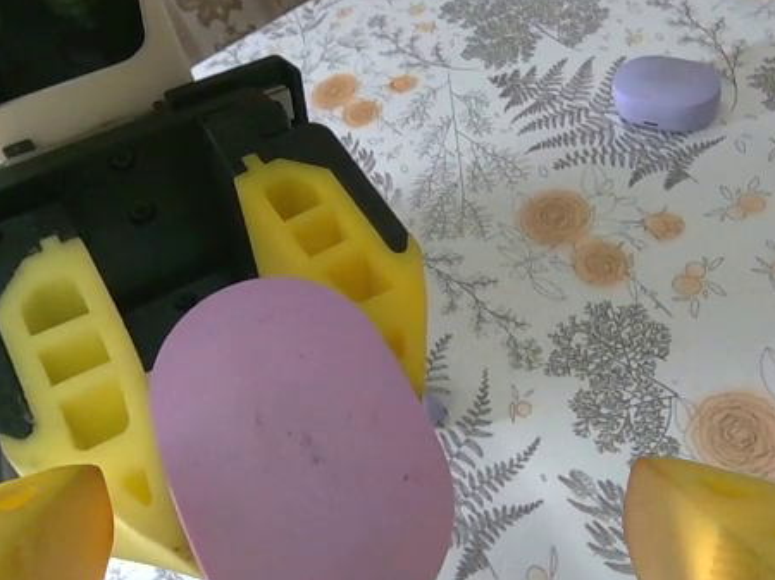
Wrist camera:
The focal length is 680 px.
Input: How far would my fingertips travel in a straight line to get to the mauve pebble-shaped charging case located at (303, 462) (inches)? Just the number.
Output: 0.5
